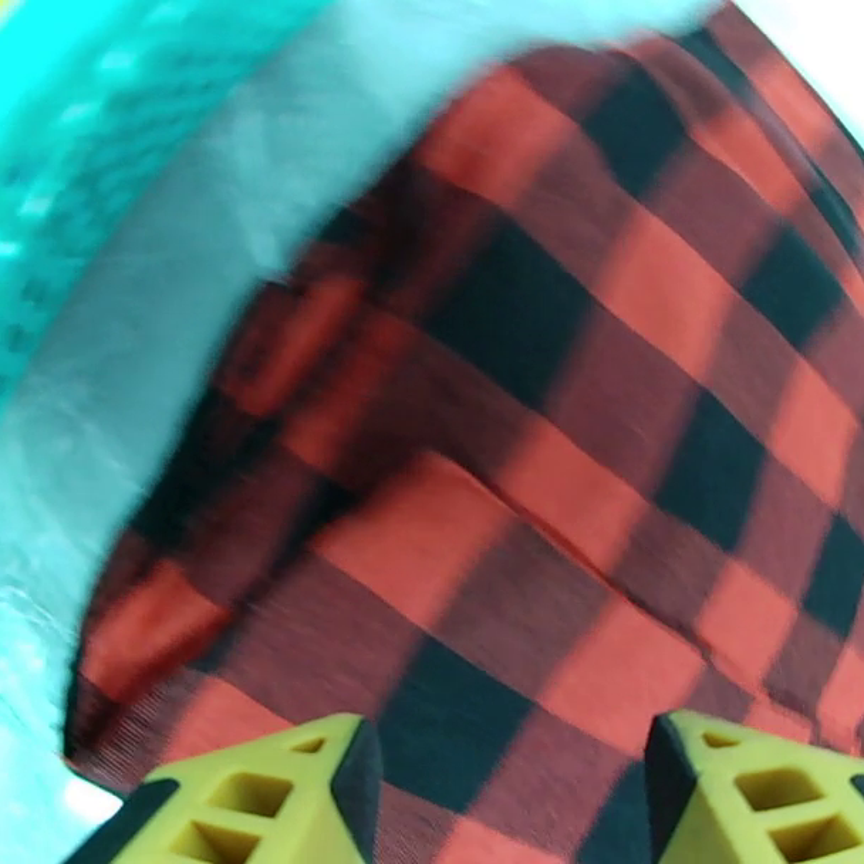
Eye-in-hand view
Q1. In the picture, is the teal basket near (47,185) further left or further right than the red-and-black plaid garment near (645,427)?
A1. left

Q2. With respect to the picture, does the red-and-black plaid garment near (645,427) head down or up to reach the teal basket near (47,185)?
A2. up

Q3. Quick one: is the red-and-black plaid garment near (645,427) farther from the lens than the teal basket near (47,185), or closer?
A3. farther

